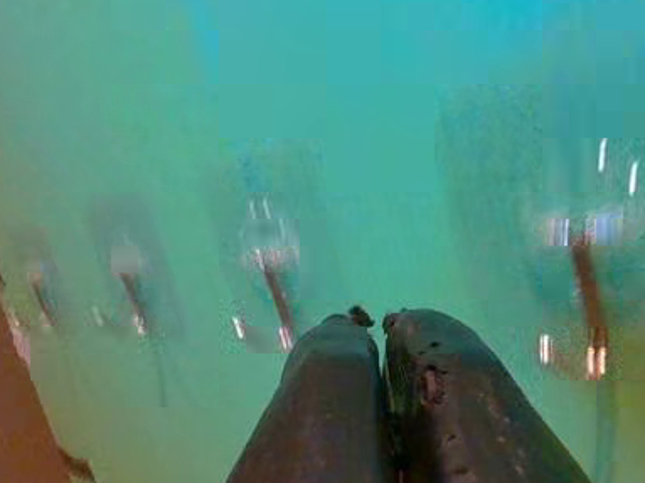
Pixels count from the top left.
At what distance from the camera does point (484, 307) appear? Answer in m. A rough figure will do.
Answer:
Roughly 0.18 m.
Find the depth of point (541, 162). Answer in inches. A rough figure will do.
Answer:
6 in from the camera.
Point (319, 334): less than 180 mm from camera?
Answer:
Yep.
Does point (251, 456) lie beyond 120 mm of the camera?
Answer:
Nope.
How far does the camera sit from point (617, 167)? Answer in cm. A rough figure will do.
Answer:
About 14 cm.
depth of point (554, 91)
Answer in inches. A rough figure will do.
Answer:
The camera is 6 in from point (554, 91).
